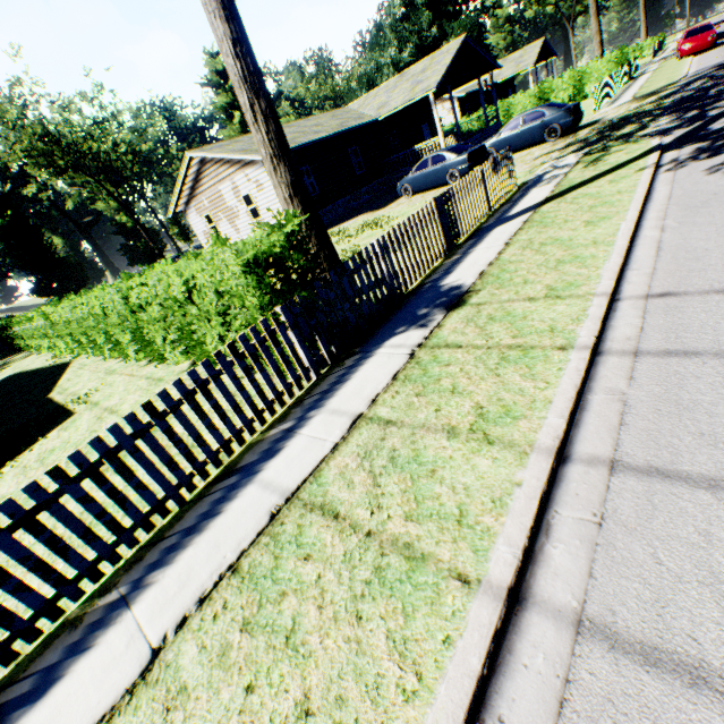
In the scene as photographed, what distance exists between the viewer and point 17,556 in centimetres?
320

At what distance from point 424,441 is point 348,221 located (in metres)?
19.8

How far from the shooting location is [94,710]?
8.33 feet

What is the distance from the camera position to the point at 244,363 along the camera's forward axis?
15.6 feet

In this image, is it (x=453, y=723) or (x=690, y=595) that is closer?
(x=453, y=723)

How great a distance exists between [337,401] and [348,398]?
16 centimetres

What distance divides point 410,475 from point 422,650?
1.32m

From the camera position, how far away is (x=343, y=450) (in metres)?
3.88

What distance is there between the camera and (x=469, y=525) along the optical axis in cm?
264

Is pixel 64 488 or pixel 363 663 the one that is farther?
pixel 64 488

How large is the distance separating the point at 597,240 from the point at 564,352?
10.6ft

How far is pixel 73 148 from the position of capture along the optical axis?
41.2 m

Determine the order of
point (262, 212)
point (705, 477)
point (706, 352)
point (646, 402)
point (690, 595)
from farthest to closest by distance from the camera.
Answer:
point (262, 212) > point (706, 352) > point (646, 402) > point (705, 477) > point (690, 595)

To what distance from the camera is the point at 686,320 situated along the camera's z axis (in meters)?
3.76

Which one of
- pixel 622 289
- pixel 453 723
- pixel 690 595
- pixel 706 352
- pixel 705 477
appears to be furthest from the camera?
pixel 622 289

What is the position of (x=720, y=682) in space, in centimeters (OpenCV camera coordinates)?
(165, 148, 167)

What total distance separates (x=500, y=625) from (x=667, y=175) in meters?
9.52

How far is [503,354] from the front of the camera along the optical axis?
14.0 feet

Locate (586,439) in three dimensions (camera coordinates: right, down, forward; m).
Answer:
(1.87, 0.64, 3.02)

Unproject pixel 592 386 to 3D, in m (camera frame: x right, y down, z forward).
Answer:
(2.21, 0.24, 3.48)

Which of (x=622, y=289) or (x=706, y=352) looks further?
(x=622, y=289)

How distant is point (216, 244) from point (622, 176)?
9.01 metres

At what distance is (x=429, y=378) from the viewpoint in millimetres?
4399
